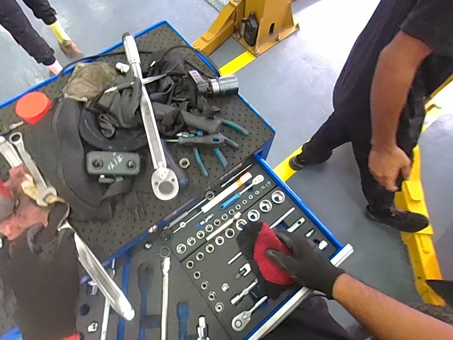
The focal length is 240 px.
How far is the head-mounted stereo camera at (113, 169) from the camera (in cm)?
47.7
